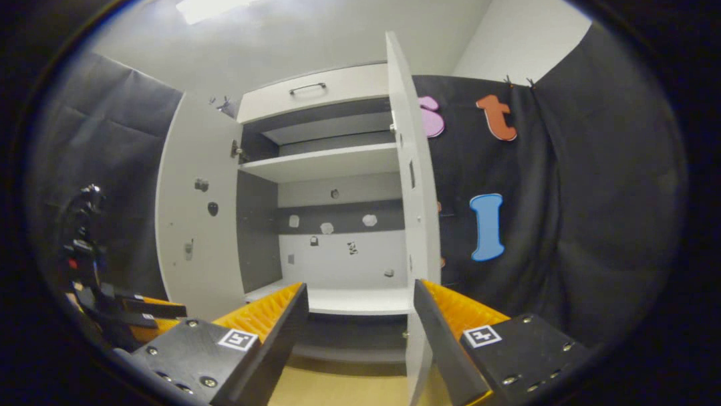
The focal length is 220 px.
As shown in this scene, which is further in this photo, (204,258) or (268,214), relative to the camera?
(268,214)

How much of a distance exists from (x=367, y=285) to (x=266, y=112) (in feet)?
2.480

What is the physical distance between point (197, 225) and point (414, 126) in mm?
502

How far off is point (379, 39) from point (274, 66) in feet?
3.538

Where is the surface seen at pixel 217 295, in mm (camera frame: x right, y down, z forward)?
(-364, 272, 411)

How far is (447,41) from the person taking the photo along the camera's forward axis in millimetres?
1412

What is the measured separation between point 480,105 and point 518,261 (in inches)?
33.14

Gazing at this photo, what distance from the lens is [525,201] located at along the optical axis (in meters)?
0.750

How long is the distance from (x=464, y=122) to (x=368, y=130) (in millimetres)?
444

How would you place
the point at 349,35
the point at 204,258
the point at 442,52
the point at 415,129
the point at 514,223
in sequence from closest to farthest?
the point at 415,129
the point at 204,258
the point at 514,223
the point at 349,35
the point at 442,52

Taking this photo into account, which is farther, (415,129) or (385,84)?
(385,84)

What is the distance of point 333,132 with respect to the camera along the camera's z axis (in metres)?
0.757

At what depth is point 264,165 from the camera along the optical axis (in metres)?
0.579

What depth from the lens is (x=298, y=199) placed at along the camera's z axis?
80.8 centimetres

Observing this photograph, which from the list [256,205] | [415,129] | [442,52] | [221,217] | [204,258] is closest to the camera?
[415,129]

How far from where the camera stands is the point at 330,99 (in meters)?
0.531

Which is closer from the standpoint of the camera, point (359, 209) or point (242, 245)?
point (242, 245)

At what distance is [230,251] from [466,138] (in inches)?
38.83

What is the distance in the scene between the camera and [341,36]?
134.9 cm

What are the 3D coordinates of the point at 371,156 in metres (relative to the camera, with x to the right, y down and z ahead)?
(0.029, -0.140, 0.559)

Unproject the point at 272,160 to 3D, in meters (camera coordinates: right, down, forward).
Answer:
(-0.249, -0.136, 0.560)

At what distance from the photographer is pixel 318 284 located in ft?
2.522

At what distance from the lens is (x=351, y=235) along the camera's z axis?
767 mm
